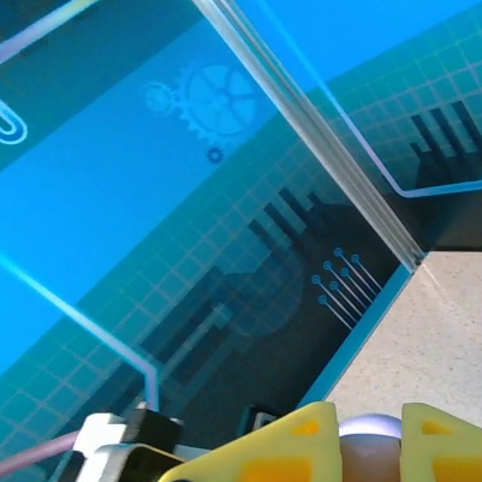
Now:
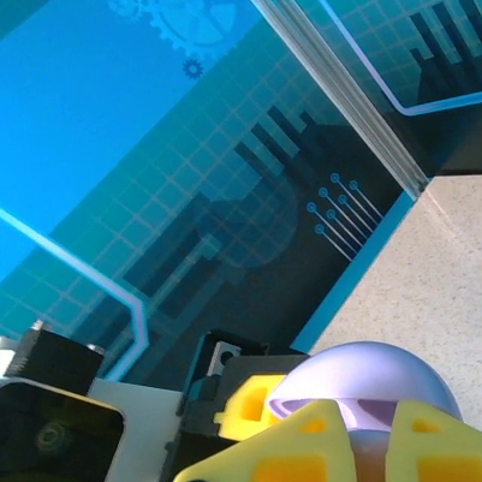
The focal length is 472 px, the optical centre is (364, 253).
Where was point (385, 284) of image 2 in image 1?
[385, 353]
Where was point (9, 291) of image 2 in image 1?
[34, 358]
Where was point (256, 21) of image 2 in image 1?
[272, 114]
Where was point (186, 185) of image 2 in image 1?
[203, 259]
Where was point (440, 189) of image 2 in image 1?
[436, 264]
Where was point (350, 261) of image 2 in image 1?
[350, 330]
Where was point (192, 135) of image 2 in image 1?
[211, 213]
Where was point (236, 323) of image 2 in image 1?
[242, 390]
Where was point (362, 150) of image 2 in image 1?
[363, 227]
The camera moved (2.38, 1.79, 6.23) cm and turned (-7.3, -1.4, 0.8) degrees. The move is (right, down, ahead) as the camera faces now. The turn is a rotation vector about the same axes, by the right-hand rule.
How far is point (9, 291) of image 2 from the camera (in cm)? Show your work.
Match in image 1: (34, 358)
Lens distortion: too large to triangulate
Depth by eye ≈ 61.7 cm
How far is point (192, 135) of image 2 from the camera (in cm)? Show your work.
Match in image 1: (211, 213)
Lens distortion: small
With the camera's turn undone = (211, 213) rotated by (7.3, 1.4, -0.8) degrees = (220, 154)
Disparity in x = 220 - 192 = 28 px
Pixels from centre = 220 - 364 = -144 px
Depth = (focal length × move right - pixels from centre × move ahead) / disparity = (472 × 2.38 - (-144) × 6.23) / 28 = (1123.36 - (-897.12)) / 28 = 2020.48 / 28 = 72.2 cm
